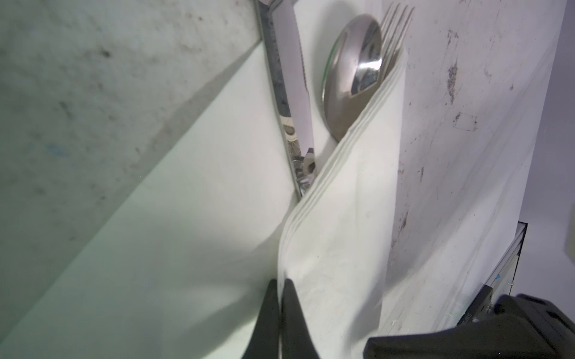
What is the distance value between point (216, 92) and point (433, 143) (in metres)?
0.169

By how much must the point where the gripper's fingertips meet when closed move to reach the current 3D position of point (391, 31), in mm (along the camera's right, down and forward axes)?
(58, -122, 12)

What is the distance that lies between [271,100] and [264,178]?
0.029 meters

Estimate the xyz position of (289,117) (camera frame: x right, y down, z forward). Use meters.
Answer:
(0.003, -0.022, 0.080)

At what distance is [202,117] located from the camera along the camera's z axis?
0.222ft

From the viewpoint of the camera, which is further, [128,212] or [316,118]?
[316,118]

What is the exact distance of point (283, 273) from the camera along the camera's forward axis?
3.69 inches

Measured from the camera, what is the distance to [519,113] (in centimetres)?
27.0

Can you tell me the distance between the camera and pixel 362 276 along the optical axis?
4.88 inches

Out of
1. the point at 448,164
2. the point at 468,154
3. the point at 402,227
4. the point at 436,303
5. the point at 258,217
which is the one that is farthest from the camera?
the point at 436,303

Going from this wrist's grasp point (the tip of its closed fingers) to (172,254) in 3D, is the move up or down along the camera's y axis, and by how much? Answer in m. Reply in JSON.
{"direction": "up", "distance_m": 0.025}

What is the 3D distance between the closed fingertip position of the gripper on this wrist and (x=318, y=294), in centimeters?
2.6

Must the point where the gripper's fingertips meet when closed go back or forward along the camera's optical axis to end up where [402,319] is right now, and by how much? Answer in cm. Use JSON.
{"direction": "forward", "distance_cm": 9.7}

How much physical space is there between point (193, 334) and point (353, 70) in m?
0.122

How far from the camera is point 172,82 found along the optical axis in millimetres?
62

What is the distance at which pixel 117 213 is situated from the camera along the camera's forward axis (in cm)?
6.1

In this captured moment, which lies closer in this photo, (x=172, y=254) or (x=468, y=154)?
(x=172, y=254)

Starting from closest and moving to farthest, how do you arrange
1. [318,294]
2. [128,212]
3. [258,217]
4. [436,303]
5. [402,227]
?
1. [128,212]
2. [258,217]
3. [318,294]
4. [402,227]
5. [436,303]

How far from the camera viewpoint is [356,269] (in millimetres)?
119

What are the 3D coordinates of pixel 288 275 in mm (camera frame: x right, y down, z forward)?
(3, 44, 96)

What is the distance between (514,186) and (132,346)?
50.5 cm

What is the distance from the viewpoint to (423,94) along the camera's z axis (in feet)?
0.456

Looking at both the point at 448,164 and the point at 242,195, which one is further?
the point at 448,164

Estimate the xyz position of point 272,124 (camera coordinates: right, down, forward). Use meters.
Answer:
(-0.004, -0.019, 0.080)

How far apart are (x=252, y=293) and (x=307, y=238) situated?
0.034 m

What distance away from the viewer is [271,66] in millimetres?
74
